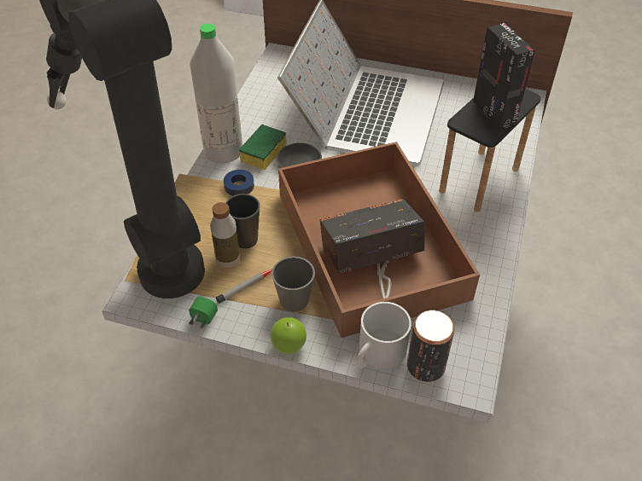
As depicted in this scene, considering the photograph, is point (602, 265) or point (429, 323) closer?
point (429, 323)

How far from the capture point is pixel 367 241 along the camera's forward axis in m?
1.335

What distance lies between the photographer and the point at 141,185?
1154mm

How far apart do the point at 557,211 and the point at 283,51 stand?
124.8cm

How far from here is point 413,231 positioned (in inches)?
53.40

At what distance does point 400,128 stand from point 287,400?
889 mm

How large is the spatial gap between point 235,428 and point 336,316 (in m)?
0.897

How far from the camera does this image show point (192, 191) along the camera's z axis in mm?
1538

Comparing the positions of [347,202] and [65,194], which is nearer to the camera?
[347,202]

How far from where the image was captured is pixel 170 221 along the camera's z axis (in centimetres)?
123.6

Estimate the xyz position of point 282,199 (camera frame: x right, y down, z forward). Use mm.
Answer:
(-81, -86, 1516)

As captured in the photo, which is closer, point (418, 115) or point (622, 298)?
point (418, 115)

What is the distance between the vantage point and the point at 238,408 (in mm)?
2084

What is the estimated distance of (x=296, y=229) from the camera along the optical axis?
1.445 m

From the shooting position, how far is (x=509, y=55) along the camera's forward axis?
1.277m

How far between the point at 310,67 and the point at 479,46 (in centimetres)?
42.6

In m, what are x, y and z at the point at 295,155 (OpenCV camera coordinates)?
(-0.056, -0.188, 1.609)

